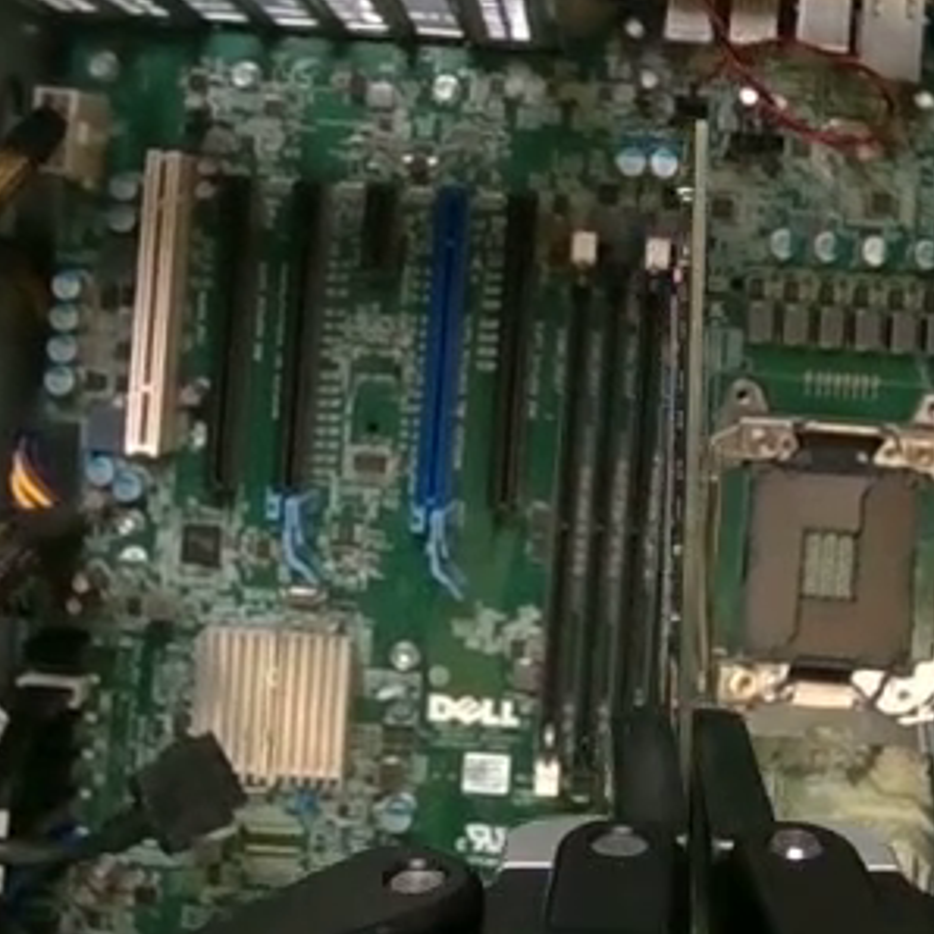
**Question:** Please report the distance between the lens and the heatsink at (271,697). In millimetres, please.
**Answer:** 352

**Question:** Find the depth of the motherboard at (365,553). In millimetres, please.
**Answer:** 360

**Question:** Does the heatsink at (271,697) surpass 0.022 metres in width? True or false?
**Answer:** True

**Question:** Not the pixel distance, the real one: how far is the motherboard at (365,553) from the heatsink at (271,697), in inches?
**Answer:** 1.9

